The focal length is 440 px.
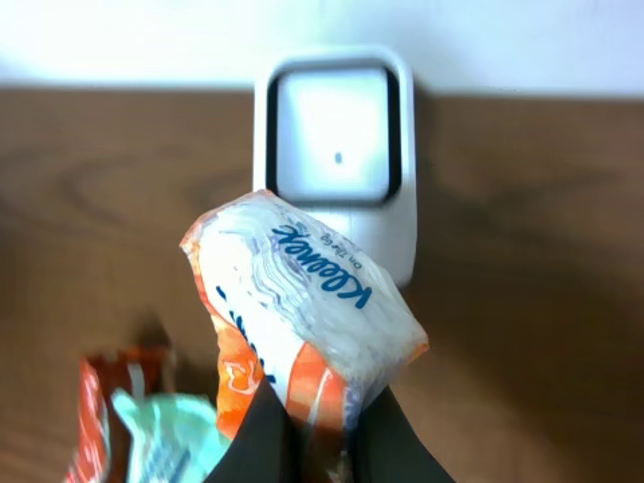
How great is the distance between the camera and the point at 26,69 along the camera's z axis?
0.38 m

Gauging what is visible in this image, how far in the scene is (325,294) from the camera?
0.264ft

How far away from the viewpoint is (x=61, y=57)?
1.185 feet

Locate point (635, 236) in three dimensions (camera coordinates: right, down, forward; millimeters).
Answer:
(195, -3, 273)

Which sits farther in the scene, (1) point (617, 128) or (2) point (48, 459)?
(1) point (617, 128)

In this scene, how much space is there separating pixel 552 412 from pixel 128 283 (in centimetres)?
27.1

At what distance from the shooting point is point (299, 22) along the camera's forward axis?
0.30m

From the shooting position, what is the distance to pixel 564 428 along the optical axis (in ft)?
0.77

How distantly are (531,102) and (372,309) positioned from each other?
1.004 ft

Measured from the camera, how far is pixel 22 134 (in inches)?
14.36

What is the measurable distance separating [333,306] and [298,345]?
0.01 metres

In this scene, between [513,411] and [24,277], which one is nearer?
[513,411]

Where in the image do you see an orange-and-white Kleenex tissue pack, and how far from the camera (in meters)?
(303, 302), 0.078 meters

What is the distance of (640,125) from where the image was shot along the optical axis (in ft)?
1.01

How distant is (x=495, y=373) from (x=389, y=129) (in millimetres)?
149

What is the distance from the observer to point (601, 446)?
228mm

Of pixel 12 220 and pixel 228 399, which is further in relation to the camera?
pixel 12 220

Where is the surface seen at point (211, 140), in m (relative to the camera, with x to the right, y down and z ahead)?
(-0.087, -0.080, 0.340)
